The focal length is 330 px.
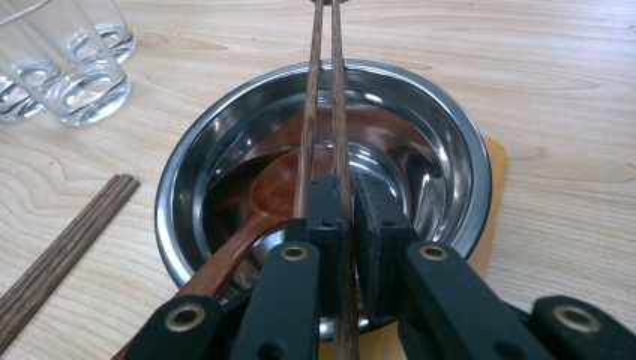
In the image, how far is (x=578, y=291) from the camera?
13.6 centimetres

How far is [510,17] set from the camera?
0.813ft

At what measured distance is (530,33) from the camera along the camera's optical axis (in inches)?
9.17

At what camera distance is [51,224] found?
0.206 m

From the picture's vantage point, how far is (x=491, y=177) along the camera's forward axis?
0.382 ft

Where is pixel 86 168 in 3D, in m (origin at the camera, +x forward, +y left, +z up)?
(0.230, 0.164, 0.008)

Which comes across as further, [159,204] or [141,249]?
[141,249]

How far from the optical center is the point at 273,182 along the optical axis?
0.166 meters

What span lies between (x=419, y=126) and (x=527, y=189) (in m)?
0.068

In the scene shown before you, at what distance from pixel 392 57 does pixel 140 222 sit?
0.206 m

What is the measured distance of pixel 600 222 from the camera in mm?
150

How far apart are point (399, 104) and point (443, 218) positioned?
62 mm

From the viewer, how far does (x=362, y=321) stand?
0.084 meters

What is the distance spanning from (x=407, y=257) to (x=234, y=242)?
0.053m

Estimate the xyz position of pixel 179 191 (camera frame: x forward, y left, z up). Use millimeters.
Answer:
(143, 60, -5)

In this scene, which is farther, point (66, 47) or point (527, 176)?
point (66, 47)

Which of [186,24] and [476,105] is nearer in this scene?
[476,105]

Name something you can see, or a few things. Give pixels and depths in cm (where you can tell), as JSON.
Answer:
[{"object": "wooden spoon", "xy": [278, 188], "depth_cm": 16.2}, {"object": "chopsticks", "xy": [312, 90]}, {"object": "glasses", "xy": [75, 68]}, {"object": "steel bowl", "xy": [450, 150], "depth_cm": 13.7}]
